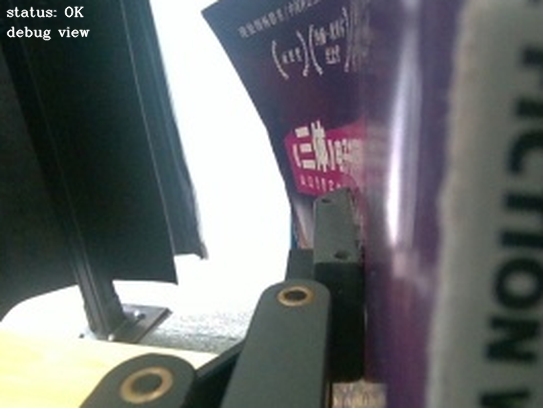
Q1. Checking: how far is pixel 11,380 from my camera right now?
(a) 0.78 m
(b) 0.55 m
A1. b

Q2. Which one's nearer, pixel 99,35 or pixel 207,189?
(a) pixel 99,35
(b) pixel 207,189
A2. a

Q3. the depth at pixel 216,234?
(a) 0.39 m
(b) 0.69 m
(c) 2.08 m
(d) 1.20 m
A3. c

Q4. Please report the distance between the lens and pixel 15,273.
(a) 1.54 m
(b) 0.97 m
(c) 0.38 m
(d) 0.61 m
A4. a

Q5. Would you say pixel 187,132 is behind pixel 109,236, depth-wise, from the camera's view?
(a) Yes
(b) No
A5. a

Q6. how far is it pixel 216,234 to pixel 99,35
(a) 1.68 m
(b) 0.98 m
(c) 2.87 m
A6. b

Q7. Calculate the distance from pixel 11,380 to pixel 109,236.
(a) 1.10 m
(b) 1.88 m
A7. a

